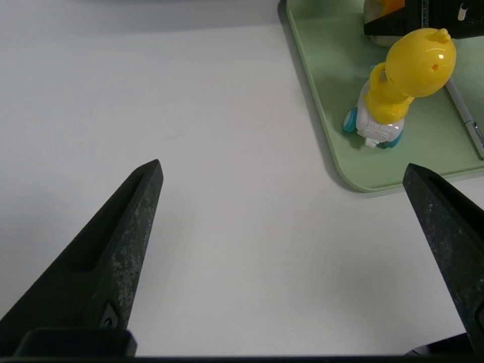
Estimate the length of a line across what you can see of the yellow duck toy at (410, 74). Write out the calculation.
Real size: about 11.1 cm
Edge pixels: (361, 135), (446, 30)
Apparent size = sqrt((446 - 361)^2 + (135 - 30)^2) = 135 px
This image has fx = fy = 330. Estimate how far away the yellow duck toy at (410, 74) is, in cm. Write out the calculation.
Distance = focal length * real size / apparent size = 330 * 11.1 / 135 = 27.1 cm
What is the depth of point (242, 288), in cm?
27.9
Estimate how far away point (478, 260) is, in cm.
8.3
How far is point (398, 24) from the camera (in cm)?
32.5
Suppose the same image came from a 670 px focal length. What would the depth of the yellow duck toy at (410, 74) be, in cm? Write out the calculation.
Distance = focal length * real size / apparent size = 670 * 11.1 / 135 = 55.1 cm
